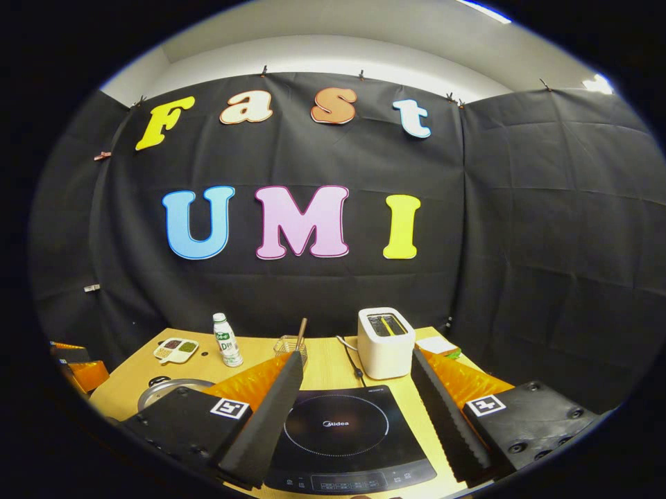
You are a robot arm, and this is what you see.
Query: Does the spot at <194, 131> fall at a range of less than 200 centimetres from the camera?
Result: Yes
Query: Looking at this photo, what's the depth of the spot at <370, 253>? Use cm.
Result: Close to 95 centimetres.
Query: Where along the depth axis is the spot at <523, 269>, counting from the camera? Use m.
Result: It's about 0.71 metres away.
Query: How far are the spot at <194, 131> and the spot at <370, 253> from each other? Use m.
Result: approx 1.07 metres
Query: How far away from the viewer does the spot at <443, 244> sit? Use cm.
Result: Estimated at 100 centimetres.
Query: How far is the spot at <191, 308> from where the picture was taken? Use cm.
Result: I'd estimate 84 centimetres.
